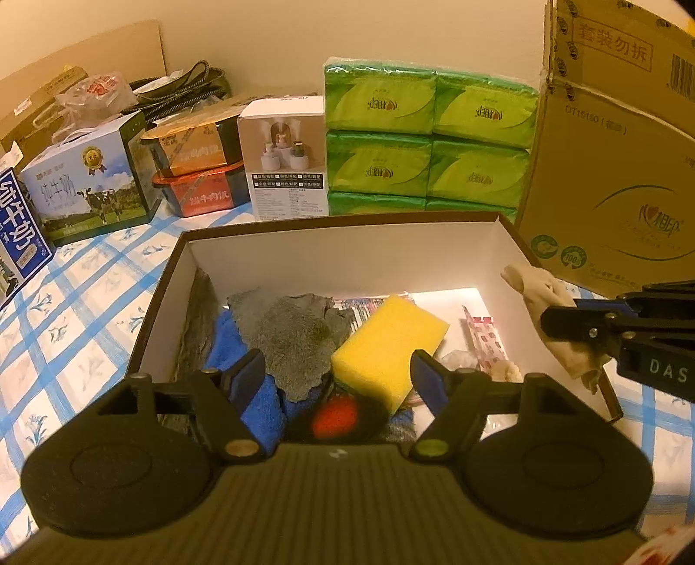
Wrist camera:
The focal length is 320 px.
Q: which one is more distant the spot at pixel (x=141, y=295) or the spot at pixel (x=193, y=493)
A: the spot at pixel (x=141, y=295)
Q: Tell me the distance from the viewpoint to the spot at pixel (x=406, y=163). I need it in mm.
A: 382 millimetres
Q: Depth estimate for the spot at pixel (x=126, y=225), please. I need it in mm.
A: 537 millimetres
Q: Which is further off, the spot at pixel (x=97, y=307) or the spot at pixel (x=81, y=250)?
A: the spot at pixel (x=81, y=250)
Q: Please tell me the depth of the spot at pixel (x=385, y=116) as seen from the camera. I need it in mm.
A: 350 millimetres
